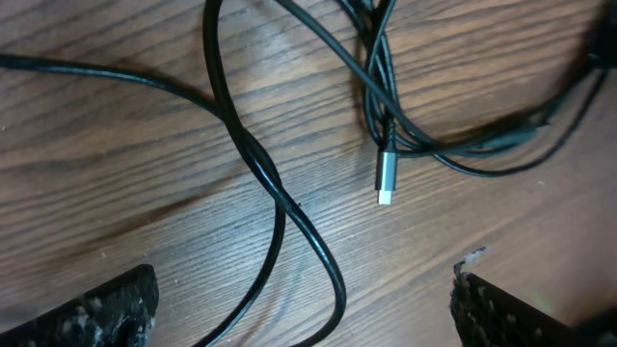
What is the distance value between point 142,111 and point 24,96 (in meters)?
0.044

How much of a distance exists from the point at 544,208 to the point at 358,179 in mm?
176

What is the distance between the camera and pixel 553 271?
0.967 ft

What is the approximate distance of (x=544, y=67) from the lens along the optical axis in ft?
0.647

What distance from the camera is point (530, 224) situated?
25.7 cm

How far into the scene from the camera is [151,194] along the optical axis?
0.525ft

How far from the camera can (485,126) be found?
0.203 m

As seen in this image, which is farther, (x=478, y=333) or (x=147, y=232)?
(x=147, y=232)

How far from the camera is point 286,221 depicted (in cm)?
19.0

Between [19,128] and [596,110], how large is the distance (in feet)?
1.137

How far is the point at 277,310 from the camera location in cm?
21.7

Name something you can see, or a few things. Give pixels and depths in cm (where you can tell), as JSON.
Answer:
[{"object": "cables", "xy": [281, 197]}, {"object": "silver plug", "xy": [386, 178], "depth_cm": 17.0}]

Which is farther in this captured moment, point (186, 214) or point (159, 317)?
point (159, 317)

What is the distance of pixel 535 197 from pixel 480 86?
11.8cm

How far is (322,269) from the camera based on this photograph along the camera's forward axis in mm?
213

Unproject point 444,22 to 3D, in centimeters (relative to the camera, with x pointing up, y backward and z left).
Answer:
(8.1, -16.7, -7.3)

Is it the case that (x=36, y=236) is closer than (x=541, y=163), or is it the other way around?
(x=36, y=236)

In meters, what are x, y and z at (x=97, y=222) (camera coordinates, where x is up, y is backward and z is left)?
(-0.024, -0.158, 0.108)
